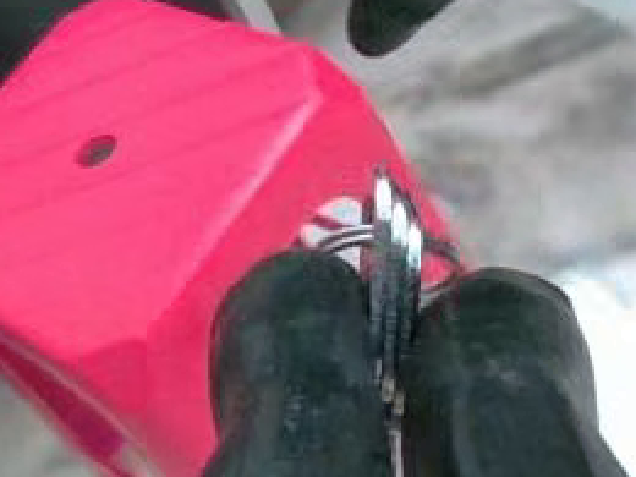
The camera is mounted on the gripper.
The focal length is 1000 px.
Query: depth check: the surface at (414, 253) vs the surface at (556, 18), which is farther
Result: the surface at (556, 18)
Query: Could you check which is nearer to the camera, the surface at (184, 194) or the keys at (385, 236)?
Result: the keys at (385, 236)
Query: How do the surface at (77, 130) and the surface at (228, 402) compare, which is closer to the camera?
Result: the surface at (228, 402)
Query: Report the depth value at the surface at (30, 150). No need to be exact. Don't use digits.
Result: seventy-one centimetres
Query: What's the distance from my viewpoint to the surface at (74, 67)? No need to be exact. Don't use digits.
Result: seventy-five centimetres
